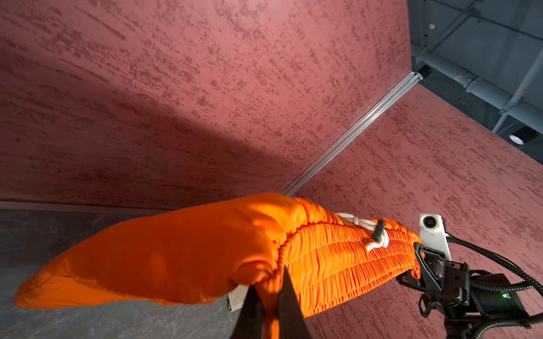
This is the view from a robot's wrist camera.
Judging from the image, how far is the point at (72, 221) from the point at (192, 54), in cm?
51.7 cm
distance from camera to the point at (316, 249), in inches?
5.2 in
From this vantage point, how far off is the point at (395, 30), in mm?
557 mm
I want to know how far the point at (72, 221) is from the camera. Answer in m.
0.503 m
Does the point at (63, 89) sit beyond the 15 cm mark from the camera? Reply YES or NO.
YES
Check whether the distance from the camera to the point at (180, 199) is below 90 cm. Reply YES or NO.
YES
